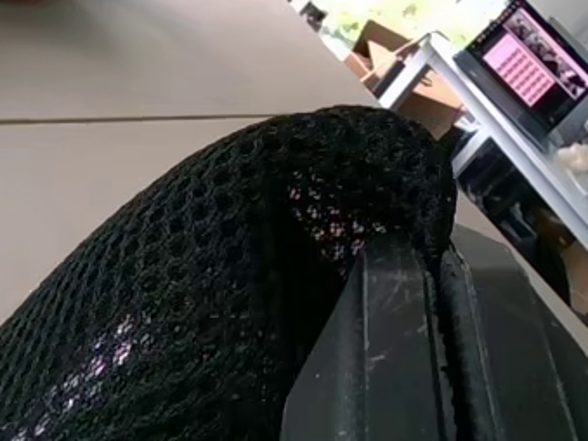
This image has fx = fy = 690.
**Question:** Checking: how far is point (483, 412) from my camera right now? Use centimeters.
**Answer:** 6.1 cm.

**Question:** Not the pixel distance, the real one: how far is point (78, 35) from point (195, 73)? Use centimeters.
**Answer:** 7.5 cm.

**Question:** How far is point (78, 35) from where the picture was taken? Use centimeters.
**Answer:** 33.0 cm.

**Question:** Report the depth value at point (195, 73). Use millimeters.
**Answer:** 390 mm.

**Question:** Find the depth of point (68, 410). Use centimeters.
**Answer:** 9.5 cm.

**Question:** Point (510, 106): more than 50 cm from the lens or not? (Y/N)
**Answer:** Y.

